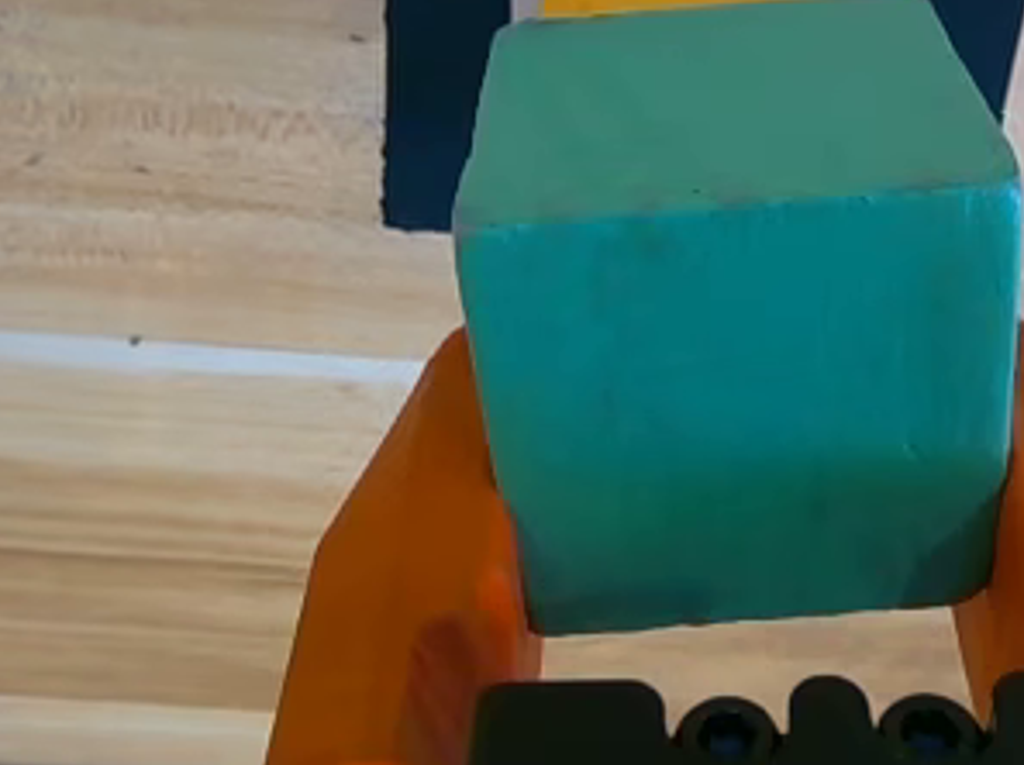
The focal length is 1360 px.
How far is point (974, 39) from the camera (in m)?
0.218
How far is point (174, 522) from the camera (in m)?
0.266
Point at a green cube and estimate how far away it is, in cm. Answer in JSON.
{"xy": [743, 318], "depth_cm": 10.0}
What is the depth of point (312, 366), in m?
0.248
